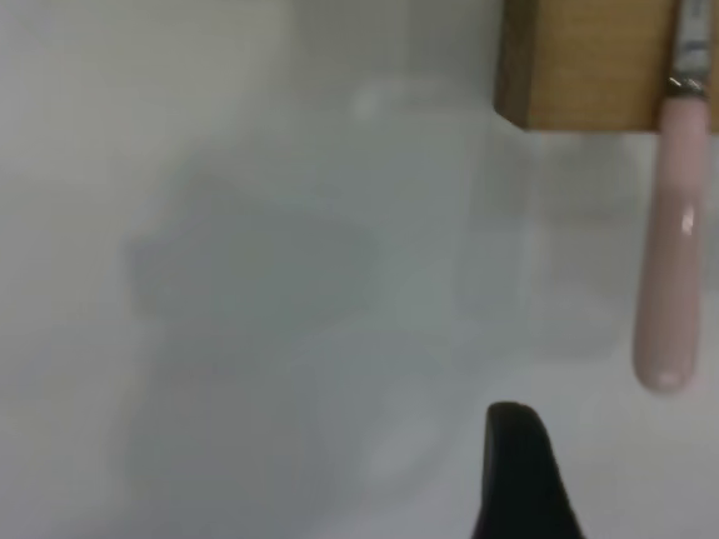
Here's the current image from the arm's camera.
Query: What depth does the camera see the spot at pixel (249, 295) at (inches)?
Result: 8.2
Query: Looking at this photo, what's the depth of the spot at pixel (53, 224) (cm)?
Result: 20.0
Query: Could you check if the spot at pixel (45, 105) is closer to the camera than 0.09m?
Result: no
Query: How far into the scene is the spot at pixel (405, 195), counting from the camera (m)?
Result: 0.203
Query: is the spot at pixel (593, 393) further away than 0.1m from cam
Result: yes
